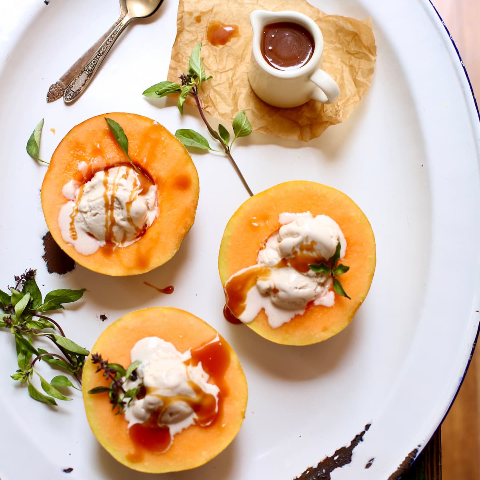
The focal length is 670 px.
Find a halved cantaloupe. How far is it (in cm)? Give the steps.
Pixel: (267, 223)
Endpoints: (266, 190), (343, 327)
Span in the image = √((343 - 266)² + (327 - 190)²) = 157 px
Actual span ≈ 12.1 cm
Distance from the camera = focal length × actual span / span in the image = 670 × 12.1 / 157 = 51.6 cm
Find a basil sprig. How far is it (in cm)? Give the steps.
Pixel: (193, 91)
Endpoints: (179, 77), (252, 194)
Span in the image = √((252 - 179)² + (194 - 77)²) = 138 px
Actual span ≈ 11.5 cm
Distance from the camera = focal length × actual span / span in the image = 670 × 11.5 / 138 = 55.8 cm
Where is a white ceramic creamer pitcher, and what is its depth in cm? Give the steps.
Pixel: (290, 76)
Endpoints: (261, 10), (307, 100)
Span in the image = √((307 - 261)² + (100 - 10)²) = 101 px
Actual span ≈ 8.1 cm
Distance from the camera = focal length × actual span / span in the image = 670 × 8.1 / 101 = 53.7 cm
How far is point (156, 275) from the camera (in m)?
0.558
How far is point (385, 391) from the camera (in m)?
0.547
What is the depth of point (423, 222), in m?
0.562
